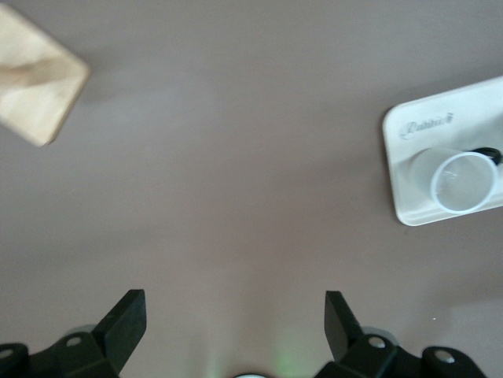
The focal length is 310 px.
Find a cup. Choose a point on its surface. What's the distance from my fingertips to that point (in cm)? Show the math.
Where the fingertips would meet: pixel (234, 307), depth ≈ 16.4 cm
Cup: pixel (458, 180), depth ≈ 53.1 cm
Forward = object depth − fingertip depth = 53.1 − 16.4 = 36.7 cm
Right of the fingertips ≈ 37.0 cm
Down from the fingertips ≈ -8.3 cm
Total distance = √(forward² + right² + down²) = √(36.7² + 37.0² + (-8.3)²) = 52.8 cm
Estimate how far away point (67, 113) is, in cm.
51.9
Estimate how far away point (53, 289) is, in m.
0.618
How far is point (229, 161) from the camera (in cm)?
53.7
